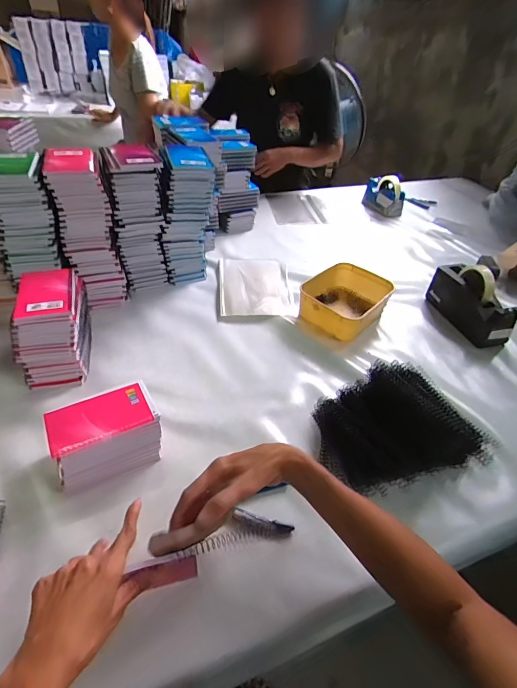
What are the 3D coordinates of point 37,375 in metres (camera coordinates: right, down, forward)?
(-0.377, 0.054, 0.622)

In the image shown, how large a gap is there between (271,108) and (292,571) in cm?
147.8

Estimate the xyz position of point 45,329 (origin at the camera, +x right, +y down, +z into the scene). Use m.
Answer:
(-0.334, -0.023, 0.573)

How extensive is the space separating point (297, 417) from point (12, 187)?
2.050 ft

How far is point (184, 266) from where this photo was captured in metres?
0.906

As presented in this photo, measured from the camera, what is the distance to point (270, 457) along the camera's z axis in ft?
1.326

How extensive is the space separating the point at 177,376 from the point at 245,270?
0.405 metres

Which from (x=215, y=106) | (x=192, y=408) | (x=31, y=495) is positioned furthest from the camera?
(x=215, y=106)

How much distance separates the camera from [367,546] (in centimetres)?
38.8

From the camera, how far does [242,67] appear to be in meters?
1.610

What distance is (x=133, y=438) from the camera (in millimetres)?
504

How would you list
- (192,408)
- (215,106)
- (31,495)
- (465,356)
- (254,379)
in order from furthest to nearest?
(215,106)
(465,356)
(254,379)
(192,408)
(31,495)

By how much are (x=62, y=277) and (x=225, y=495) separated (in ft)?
1.589

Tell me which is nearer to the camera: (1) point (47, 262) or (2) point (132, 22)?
(1) point (47, 262)

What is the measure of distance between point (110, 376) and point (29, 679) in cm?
44.4

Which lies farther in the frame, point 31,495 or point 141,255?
point 141,255

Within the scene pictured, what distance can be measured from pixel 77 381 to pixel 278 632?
0.491 meters

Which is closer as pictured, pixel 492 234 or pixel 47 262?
pixel 47 262

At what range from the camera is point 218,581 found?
433 millimetres

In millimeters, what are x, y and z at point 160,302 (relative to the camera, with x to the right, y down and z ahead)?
(-230, -97, 854)

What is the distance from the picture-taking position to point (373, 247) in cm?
117.9

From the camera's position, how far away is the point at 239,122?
1.456 m

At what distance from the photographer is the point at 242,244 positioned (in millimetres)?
1123
